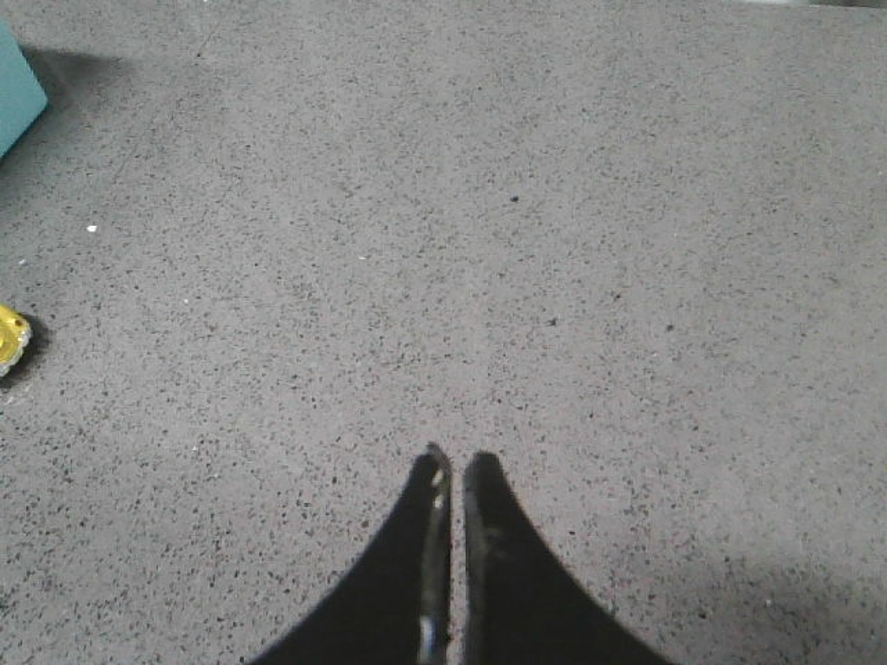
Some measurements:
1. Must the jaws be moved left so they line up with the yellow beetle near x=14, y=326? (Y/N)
Y.
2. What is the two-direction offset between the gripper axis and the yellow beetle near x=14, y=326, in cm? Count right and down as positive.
[-23.6, 6.6]
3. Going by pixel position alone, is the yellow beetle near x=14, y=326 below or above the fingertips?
Above.
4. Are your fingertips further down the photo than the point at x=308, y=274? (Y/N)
Y.
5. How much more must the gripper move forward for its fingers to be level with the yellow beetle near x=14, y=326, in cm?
25.6
